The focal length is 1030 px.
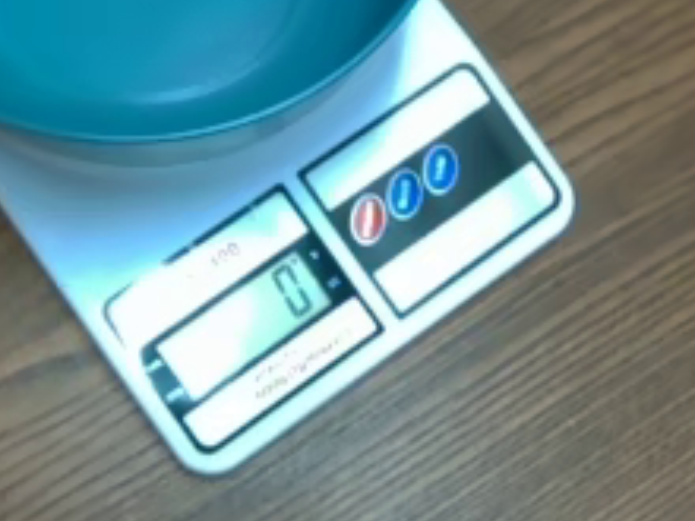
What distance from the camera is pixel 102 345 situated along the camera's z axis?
0.30 metres

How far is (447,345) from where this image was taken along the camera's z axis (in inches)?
13.16

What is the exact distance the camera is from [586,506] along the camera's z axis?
0.33 metres

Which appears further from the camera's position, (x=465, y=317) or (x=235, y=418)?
(x=465, y=317)

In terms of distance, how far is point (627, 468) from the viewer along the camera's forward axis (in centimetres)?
33.0

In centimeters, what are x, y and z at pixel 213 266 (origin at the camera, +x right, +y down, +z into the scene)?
(-4.1, 0.2, 31.2)

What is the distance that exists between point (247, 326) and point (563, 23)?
0.16m

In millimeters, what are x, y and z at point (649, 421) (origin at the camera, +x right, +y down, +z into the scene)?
(98, 53, 335)

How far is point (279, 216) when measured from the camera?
0.32m

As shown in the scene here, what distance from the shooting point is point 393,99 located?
330 mm

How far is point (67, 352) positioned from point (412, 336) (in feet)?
0.36

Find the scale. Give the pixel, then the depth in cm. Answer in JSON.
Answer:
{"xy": [342, 257], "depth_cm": 31.9}

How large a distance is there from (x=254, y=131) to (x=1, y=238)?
11.9 cm

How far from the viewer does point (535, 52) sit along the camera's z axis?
0.36 metres

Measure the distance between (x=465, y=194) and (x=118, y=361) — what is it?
0.12m

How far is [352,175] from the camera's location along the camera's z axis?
324 millimetres
